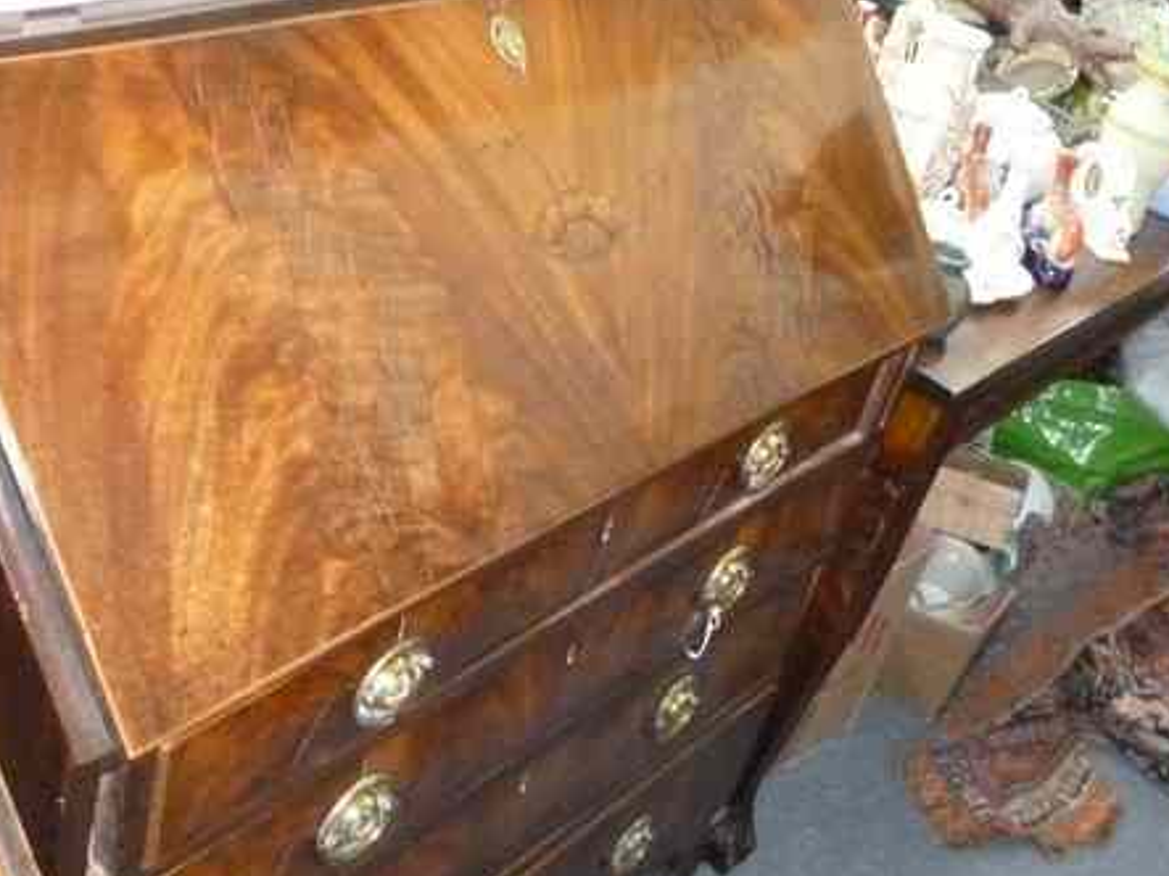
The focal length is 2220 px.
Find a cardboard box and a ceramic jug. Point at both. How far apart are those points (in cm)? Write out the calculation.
Cardboard box: at (967, 629), depth ≈ 283.0 cm
Ceramic jug: at (932, 91), depth ≈ 233.3 cm
Difference in the image plane ≈ 62.3 cm
Depth difference = 283.0 - 233.3 = 49.7 cm
Total distance = √(difference in the image plane² + depth difference²) = √(62.3² + 49.7²) = 79.7 cm
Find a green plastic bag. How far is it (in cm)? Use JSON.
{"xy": [1125, 441], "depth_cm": 318.4}
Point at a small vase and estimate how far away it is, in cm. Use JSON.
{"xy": [1151, 130], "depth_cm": 258.0}
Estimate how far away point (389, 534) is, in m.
1.635
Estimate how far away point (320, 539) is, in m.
1.602
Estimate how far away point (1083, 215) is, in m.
2.524
